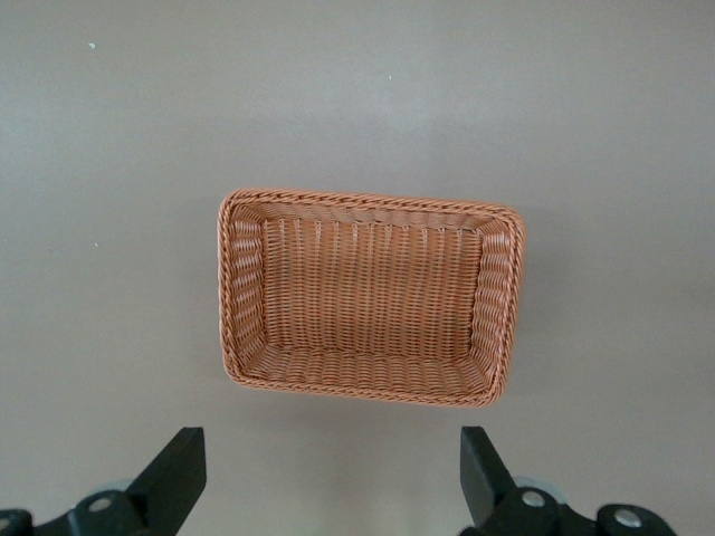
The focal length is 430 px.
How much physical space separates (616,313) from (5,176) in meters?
0.810

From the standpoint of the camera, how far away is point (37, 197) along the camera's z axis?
0.567m

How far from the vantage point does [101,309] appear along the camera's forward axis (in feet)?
1.953

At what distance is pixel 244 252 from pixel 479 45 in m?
0.365

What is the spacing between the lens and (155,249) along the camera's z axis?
0.570 m

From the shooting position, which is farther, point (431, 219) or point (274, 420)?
point (274, 420)

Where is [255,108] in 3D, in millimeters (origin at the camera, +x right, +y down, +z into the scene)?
(-128, -199, 522)

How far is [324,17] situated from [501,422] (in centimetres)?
55.7

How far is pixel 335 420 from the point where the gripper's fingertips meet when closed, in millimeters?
464

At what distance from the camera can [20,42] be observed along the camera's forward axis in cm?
52.6

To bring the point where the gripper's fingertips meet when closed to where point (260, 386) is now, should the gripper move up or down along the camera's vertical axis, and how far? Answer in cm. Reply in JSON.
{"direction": "down", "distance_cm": 7.9}

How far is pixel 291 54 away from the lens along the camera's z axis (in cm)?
50.6

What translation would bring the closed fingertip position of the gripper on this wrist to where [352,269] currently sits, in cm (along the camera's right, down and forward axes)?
(-0.1, -6.6, 38.9)

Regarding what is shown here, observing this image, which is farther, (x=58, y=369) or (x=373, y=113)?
(x=58, y=369)

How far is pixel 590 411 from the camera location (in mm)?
574

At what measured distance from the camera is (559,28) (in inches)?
18.84

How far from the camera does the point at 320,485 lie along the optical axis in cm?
63.0

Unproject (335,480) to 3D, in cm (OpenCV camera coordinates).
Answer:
(-3.7, 30.2, 62.6)

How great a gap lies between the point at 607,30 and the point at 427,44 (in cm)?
19.8

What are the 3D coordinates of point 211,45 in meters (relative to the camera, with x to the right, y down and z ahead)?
(-0.178, -0.271, 0.510)

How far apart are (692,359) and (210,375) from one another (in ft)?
2.090

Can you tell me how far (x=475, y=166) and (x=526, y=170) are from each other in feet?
0.200

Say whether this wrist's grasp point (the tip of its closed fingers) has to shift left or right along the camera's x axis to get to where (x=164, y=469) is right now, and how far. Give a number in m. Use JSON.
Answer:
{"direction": "left", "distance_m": 0.045}

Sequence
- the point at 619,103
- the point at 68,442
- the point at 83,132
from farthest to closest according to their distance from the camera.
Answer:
the point at 68,442 → the point at 83,132 → the point at 619,103

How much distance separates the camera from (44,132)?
548 mm

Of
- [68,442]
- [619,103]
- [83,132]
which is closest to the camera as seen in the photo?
[619,103]

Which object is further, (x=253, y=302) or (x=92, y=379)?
(x=92, y=379)
